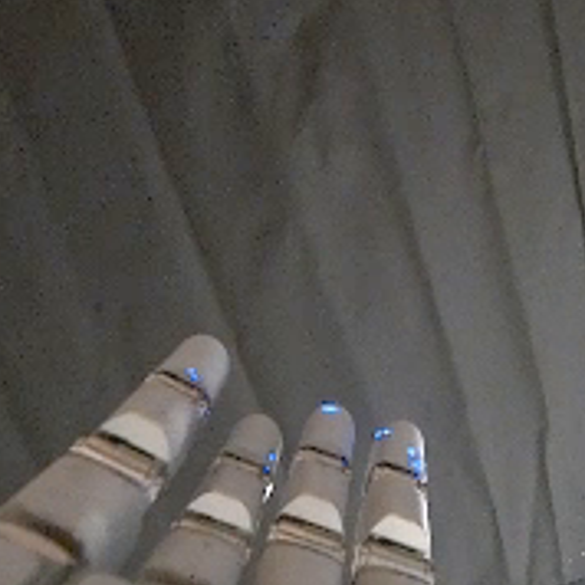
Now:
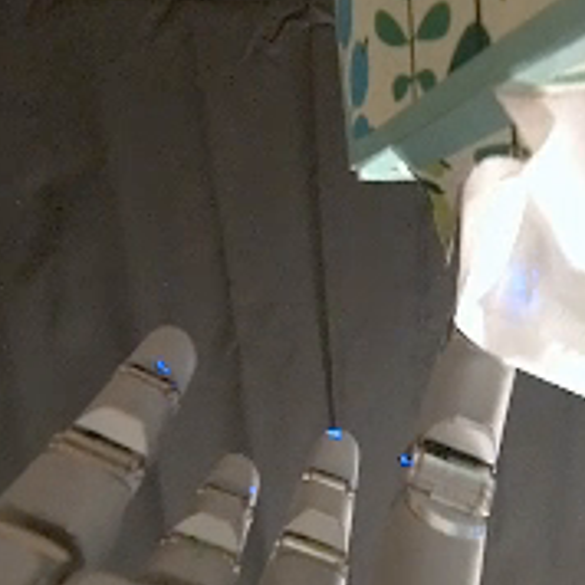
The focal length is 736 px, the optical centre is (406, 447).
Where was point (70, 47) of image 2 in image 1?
out of view
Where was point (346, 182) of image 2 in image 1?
out of view
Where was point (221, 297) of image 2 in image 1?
[465, 100]
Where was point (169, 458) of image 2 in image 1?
[437, 267]
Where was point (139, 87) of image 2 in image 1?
out of view
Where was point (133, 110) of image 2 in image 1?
out of view
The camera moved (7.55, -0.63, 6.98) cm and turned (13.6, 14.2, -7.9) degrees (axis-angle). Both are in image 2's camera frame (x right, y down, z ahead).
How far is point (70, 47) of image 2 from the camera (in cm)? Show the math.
Same point in image 1: out of view, so can't triangulate
Depth by eye ≈ 61.3 cm
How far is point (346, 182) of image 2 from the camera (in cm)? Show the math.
Same point in image 1: out of view, so can't triangulate
Depth by eye ≈ 70.8 cm
